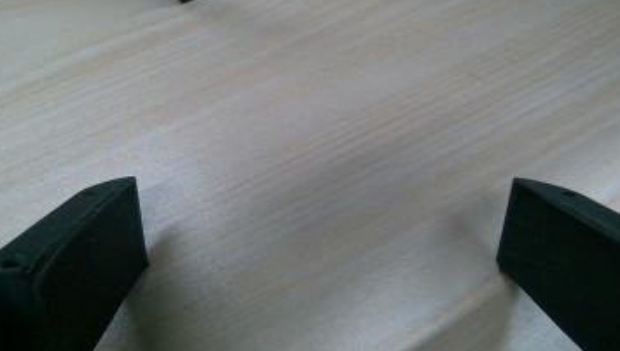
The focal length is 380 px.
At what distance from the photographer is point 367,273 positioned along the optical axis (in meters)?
0.101

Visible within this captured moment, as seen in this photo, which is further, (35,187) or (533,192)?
(35,187)

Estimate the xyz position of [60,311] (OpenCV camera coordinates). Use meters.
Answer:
(-0.040, 0.022, 0.058)

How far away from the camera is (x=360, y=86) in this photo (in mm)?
127

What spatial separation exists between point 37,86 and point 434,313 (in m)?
0.140

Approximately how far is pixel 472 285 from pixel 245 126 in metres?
0.078

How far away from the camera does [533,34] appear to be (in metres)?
0.141

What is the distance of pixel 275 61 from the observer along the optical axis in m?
0.129

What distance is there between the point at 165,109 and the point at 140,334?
0.219 feet

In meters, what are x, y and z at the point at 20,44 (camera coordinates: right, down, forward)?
(-0.103, -0.046, 0.127)

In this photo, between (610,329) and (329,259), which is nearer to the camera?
(610,329)

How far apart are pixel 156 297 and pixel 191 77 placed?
0.232 feet

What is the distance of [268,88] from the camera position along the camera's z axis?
124 millimetres

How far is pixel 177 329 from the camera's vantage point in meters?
0.092

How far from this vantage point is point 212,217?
0.105 meters

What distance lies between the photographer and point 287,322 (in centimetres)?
9.4

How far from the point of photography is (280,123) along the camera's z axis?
11.9 cm

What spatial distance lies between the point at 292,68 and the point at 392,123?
0.124 feet

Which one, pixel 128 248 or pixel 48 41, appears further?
pixel 48 41

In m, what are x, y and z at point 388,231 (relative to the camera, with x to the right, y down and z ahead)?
(0.021, 0.015, 0.106)

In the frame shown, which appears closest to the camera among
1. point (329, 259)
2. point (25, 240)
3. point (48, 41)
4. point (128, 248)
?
point (25, 240)

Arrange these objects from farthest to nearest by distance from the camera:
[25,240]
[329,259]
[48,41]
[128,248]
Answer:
[48,41] → [329,259] → [128,248] → [25,240]

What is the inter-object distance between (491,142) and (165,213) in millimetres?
100
